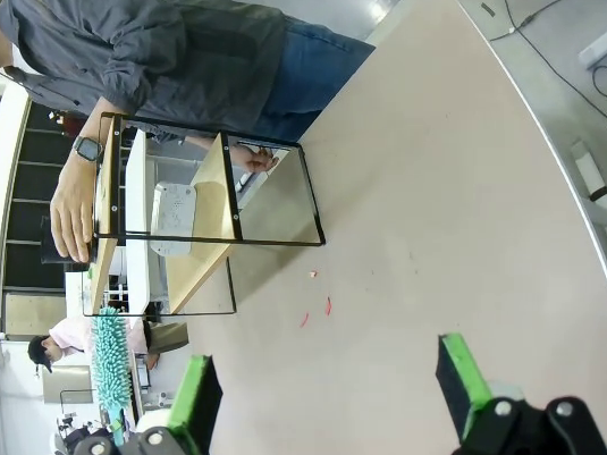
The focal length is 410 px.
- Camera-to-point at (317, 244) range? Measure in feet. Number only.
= 2.2
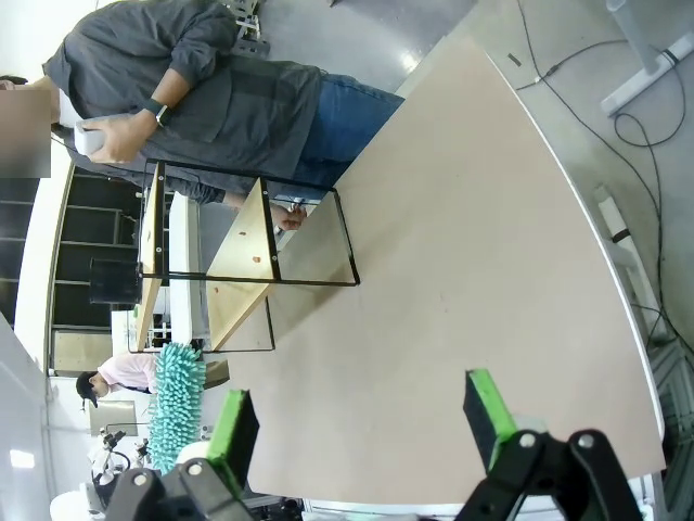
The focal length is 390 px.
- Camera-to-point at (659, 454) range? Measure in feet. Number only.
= 0.8
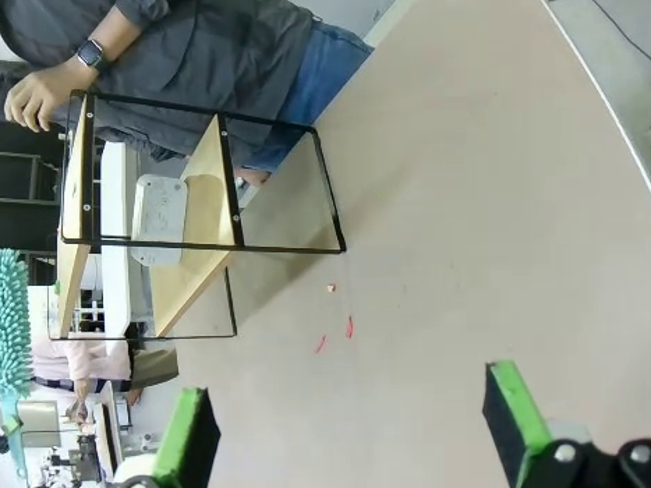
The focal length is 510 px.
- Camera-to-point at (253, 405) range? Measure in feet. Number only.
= 3.0
